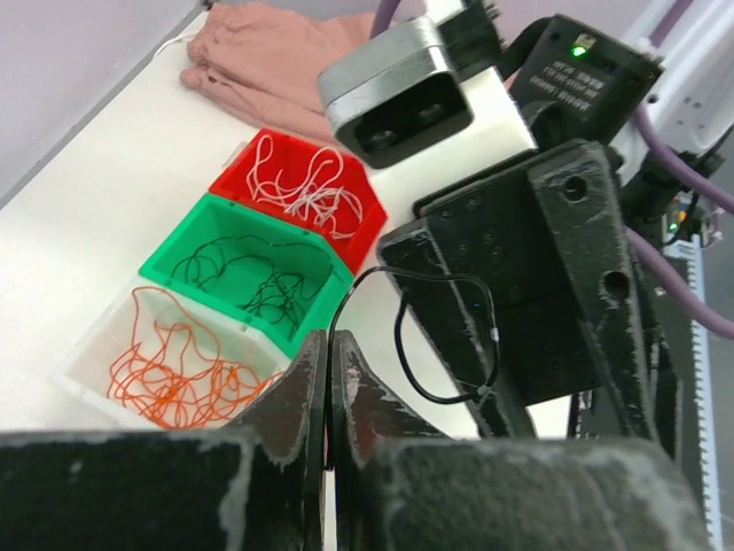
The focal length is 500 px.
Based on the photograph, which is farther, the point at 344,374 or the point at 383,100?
the point at 383,100

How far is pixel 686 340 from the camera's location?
1.820 ft

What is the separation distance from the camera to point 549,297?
7.10 inches

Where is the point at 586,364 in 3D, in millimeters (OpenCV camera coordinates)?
(83, 34, 193)

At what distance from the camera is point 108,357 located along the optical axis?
1.442 ft

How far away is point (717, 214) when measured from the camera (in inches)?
25.94

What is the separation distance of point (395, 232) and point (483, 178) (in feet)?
0.12

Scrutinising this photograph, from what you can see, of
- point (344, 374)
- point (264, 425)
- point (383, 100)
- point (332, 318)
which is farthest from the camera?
point (332, 318)

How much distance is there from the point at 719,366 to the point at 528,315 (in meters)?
0.48

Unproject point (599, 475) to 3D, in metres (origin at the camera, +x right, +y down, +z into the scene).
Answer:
(0.015, 0.013, 0.033)

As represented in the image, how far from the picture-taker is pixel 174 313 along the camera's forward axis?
45.9 cm

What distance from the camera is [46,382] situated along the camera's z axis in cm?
47.0

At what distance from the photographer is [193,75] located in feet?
2.39

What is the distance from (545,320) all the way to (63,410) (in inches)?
18.22

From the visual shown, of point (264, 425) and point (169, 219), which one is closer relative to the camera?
point (264, 425)

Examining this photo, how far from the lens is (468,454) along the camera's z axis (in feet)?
0.11

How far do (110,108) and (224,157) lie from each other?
0.682ft
